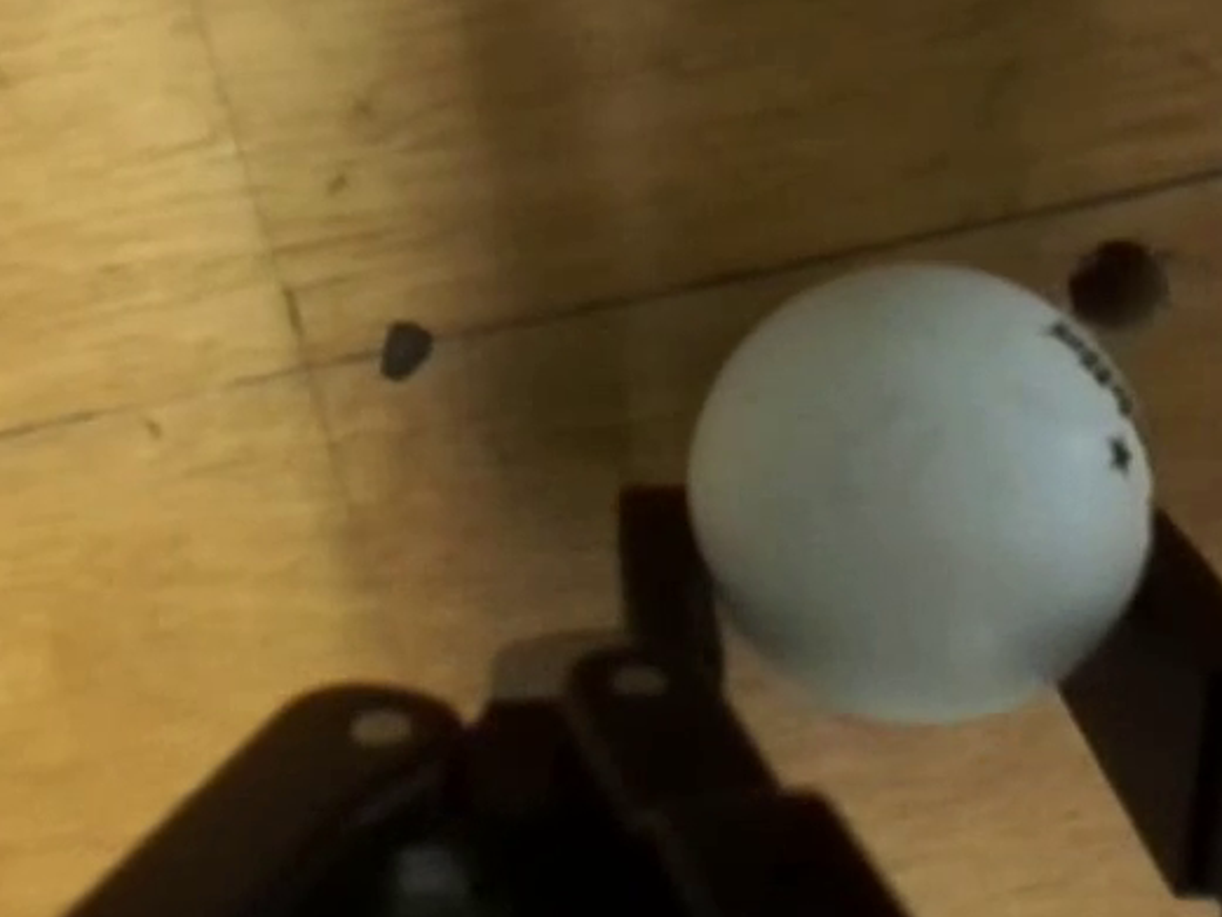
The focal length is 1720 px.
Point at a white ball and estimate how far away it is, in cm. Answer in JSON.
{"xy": [920, 488], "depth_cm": 14.3}
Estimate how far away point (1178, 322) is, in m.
0.17
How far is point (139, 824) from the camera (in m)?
0.20
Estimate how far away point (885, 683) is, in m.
0.15
